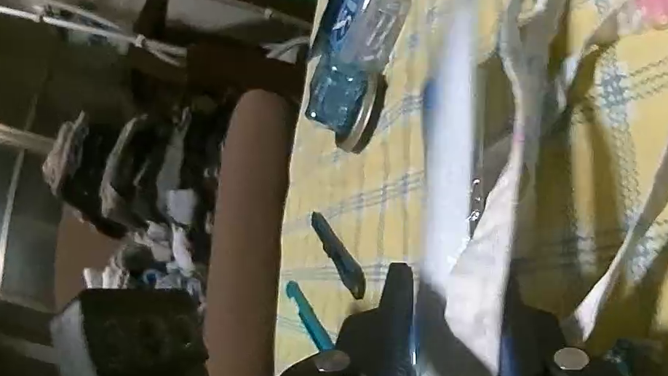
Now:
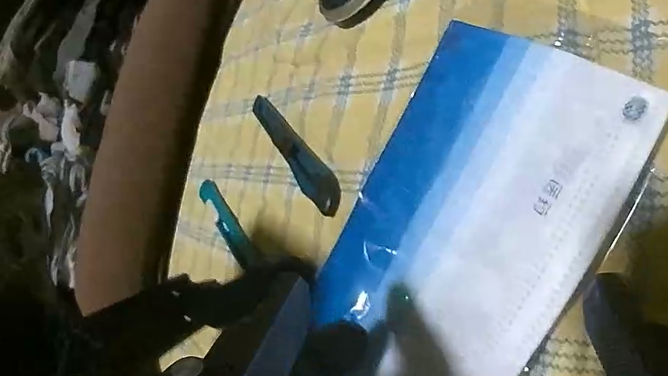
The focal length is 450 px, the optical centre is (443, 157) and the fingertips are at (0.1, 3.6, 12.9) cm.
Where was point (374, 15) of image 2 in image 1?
[370, 142]
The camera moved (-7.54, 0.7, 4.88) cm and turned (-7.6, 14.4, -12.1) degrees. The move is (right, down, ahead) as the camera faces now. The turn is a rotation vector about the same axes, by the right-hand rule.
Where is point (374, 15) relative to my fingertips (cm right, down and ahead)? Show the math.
In image 1: (370, 142)
Lens distortion: small
Without the rotation = (370, 142) rotated by (7.6, -14.4, 12.1) degrees = (257, 49)
Shift in x = 257 - 374 = -117 px
Pixels from centre = 257 - 443 = -186 px
Depth = (focal length * move right - pixels from centre * move ahead) / shift = (450 * (-7.54) - (-186) * 4.88) / (-117) = (-3393 - (-907.68)) / (-117) = -2485.32 / (-117) = 21.2 cm
Right of the camera ~ -3.4 cm
Down from the camera ~ -7.0 cm
From the fingertips = (right, down, depth) - fingertips = (-3.4, -7.0, 21.2) - (0.1, 3.6, 12.9) = (-3.5, -10.6, 8.3) cm
Between the fingers? no
